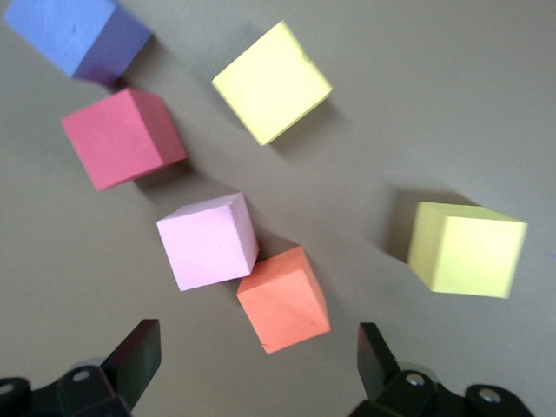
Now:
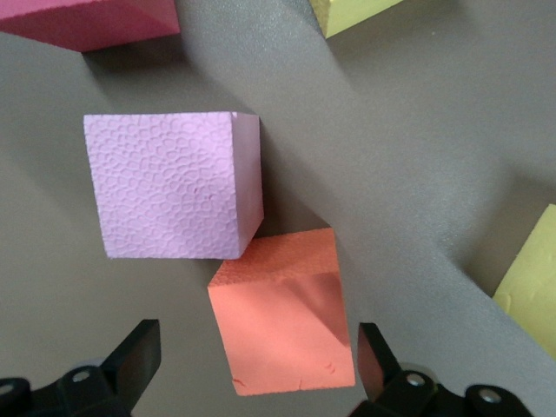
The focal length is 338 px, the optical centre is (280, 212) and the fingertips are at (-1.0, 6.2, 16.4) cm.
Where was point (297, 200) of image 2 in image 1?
[276, 234]
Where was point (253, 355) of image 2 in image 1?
[270, 327]
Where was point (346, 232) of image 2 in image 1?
[309, 245]
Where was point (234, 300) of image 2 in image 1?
[253, 297]
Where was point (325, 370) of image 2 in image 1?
[311, 326]
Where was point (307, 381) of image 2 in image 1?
[303, 335]
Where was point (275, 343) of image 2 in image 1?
[280, 317]
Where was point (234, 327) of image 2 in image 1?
[256, 313]
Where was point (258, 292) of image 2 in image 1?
[264, 290]
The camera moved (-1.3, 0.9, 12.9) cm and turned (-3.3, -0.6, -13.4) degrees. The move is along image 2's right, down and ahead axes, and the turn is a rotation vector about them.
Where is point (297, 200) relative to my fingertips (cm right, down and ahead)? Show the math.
In image 1: (276, 234)
Lens distortion: small
With the camera's turn undone = (276, 234) rotated by (3.3, 0.6, 13.4) degrees = (277, 214)
Parallax in x = 277 - 297 = -20 px
Pixels from centre = 277 - 280 = -3 px
Depth = (focal length * move right - pixels from centre * move ahead) / parallax = (338 * (-1.3) - (-3) * 12.9) / (-20) = (-439.4 - (-38.7)) / (-20) = -400.7 / (-20) = 20.0 cm
Right of the camera = (x - centre x) * depth / focal length = (297 - 280) * 20.0 / 338 = 1.0 cm
Down from the camera = (y - centre y) * depth / focal length = (200 - 212) * 20.0 / 338 = -0.7 cm
From the fingertips = (right, down, depth) - fingertips = (1.0, -0.7, 20.0) - (-1.0, 6.2, 16.4) = (2.0, -6.9, 3.6) cm
If I closed now, would that point be between the fingertips? no
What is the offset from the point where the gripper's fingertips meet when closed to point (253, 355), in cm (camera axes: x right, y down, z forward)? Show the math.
In image 1: (270, 327)
Lens distortion: small
With the camera's turn undone = (270, 327) rotated by (3.3, 0.6, 13.4) degrees = (250, 301)
Parallax in y = 301 - 355 = -54 px
Pixels from centre = 301 - 212 = 89 px
Depth = (focal length * move down - pixels from centre * move ahead) / parallax = (338 * 0.9 - 89 * 12.9) / (-54) = (304.2 - 1148.1) / (-54) = -843.9 / (-54) = 15.6 cm
Right of the camera = (x - centre x) * depth / focal length = (253 - 280) * 15.6 / 338 = -1.2 cm
Down from the camera = (y - centre y) * depth / focal length = (355 - 212) * 15.6 / 338 = 6.6 cm
From the fingertips = (right, down, depth) - fingertips = (-1.2, 6.6, 15.6) - (-1.0, 6.2, 16.4) = (-0.2, 0.4, -0.8) cm
If I closed now, would that point be between the fingertips? yes
